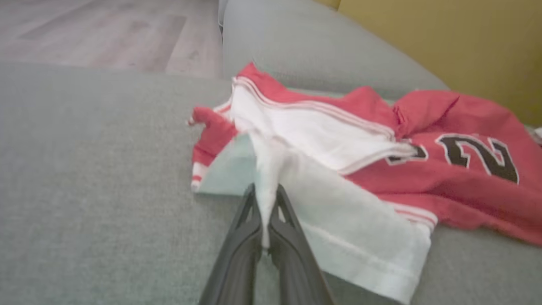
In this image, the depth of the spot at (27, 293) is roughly 9.4 centimeters.
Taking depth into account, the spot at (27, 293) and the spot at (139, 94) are 18.9 centimeters apart.
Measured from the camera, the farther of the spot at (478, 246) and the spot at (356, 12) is the spot at (356, 12).
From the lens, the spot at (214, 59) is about 139.5 centimeters away.
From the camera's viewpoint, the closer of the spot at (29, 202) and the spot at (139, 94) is the spot at (29, 202).
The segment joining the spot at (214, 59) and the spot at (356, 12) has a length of 75.4 centimeters.
